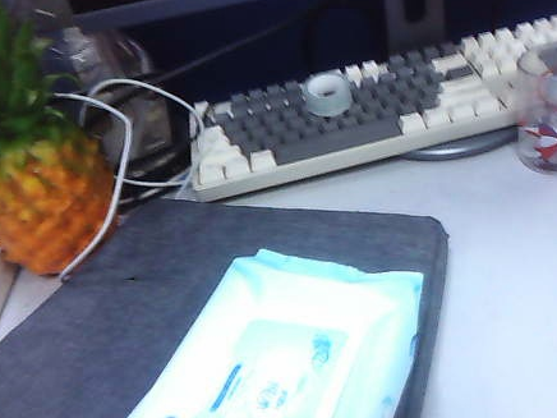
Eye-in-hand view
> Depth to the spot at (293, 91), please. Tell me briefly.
Estimated at 596mm.
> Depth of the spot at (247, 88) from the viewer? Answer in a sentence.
The depth is 670mm.
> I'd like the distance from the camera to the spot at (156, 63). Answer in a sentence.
It's about 610mm away.
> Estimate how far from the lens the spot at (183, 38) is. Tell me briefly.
Estimated at 608mm.
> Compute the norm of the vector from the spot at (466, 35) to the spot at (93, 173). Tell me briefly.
Looks like 437mm.
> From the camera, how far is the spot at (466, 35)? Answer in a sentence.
It's about 651mm away.
